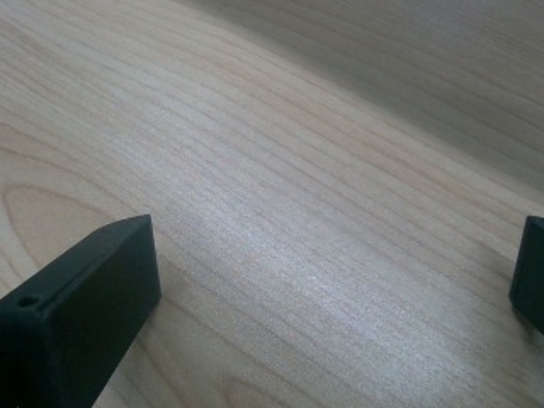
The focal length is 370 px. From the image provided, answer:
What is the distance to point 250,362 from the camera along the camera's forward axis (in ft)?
0.390

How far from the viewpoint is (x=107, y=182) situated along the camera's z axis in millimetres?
153

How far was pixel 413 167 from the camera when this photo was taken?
0.484 ft

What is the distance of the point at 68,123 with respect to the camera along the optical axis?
16.8 cm

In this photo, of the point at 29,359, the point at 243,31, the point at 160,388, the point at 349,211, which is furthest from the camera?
the point at 243,31

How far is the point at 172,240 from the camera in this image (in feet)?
0.452

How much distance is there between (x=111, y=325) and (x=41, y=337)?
18 millimetres

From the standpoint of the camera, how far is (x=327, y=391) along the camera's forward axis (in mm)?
113

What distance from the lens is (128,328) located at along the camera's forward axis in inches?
3.44

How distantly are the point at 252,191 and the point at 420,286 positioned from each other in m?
0.072

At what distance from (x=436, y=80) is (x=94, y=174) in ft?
0.512

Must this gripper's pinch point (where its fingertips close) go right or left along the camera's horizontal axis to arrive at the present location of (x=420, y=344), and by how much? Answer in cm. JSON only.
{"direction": "right", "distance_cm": 3.1}

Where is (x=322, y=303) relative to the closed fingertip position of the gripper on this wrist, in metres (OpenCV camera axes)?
(0.000, 0.028, 0.014)

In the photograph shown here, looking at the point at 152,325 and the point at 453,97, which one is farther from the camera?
the point at 453,97

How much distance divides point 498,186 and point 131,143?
0.500 feet

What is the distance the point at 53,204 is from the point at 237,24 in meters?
0.121

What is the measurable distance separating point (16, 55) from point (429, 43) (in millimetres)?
204

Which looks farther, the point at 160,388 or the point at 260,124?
the point at 260,124

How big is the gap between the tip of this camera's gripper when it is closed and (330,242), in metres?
0.026

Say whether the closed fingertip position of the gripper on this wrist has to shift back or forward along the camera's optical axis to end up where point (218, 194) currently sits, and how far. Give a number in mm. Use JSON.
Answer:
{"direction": "forward", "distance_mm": 36}

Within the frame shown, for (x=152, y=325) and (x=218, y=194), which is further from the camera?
(x=218, y=194)

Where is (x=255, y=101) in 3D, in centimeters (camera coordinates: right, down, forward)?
(-0.7, -4.6, 16.8)

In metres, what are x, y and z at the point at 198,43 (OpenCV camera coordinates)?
(-0.036, -0.080, 0.187)

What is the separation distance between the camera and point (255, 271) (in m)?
0.133

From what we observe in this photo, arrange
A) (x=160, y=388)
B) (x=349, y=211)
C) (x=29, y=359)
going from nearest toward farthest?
(x=29, y=359) → (x=160, y=388) → (x=349, y=211)

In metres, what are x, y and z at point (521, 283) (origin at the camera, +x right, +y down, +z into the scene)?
(0.064, 0.020, 0.089)

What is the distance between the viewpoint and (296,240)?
13.7cm
